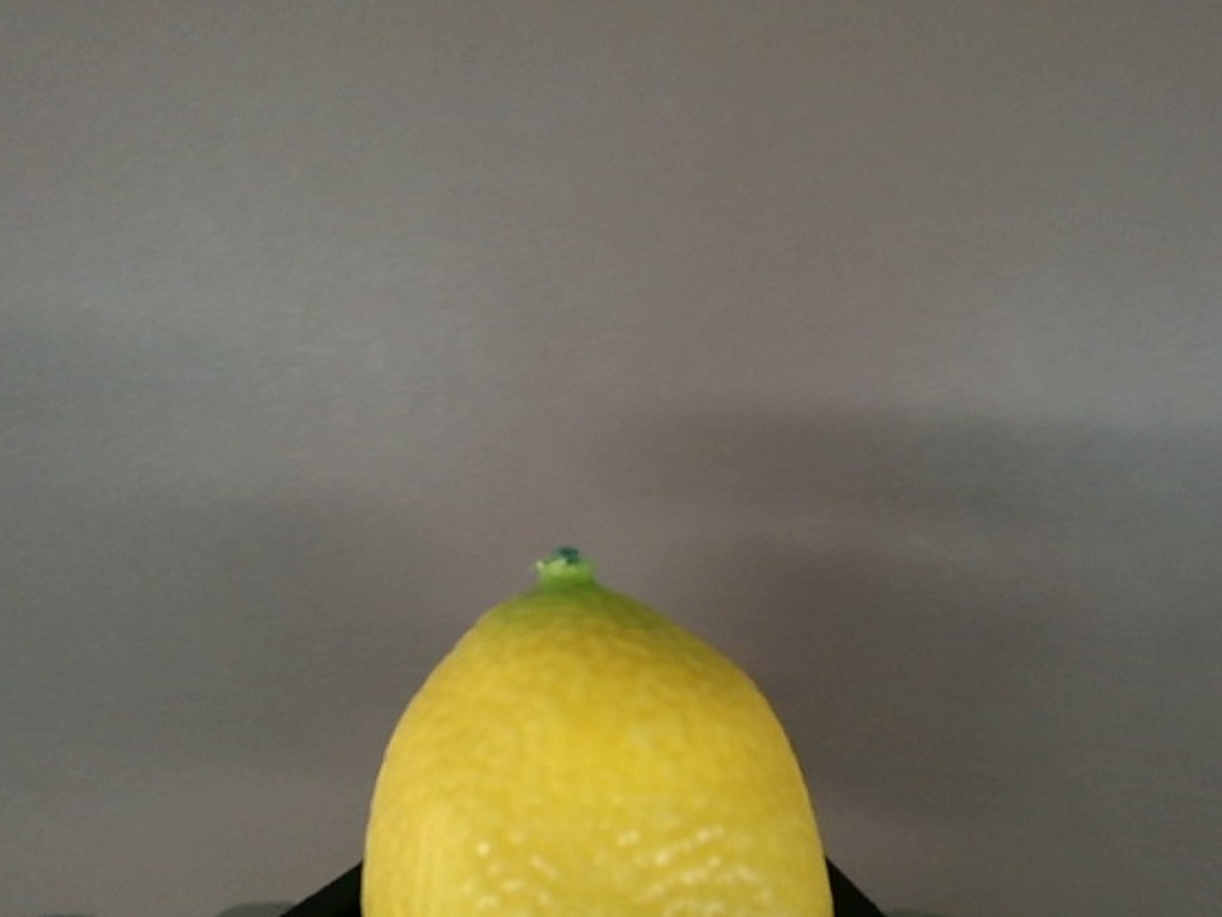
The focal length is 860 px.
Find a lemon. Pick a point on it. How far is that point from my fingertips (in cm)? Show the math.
Where the fingertips would meet: pixel (610, 865), depth ≈ 16.4 cm
Lemon: pixel (596, 884), depth ≈ 9.6 cm
Ahead = object depth − fingertip depth = 9.6 − 16.4 = -6.8 cm
Right of the fingertips ≈ 0.3 cm
Down from the fingertips ≈ -2.4 cm
Straight-line distance = √(ahead² + right² + down²) = √((-6.8)² + 0.3² + (-2.4)²) = 7.2 cm
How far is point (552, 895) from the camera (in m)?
0.10
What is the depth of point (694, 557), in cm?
26.4
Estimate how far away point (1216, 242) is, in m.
0.25
